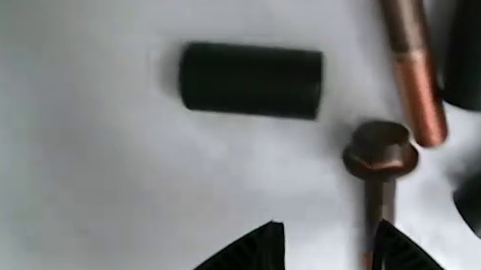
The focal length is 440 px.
real length of the spare sleeve at pixel <252, 81> - 0.039 meters
the spare sleeve at pixel <252, 81> width, estimated - 0.018 meters
Euclidean distance the spare sleeve at pixel <252, 81> to the bolt at pixel <380, 175> - 0.045 meters
the spare sleeve at pixel <252, 81> z distance from camera - 0.116 meters
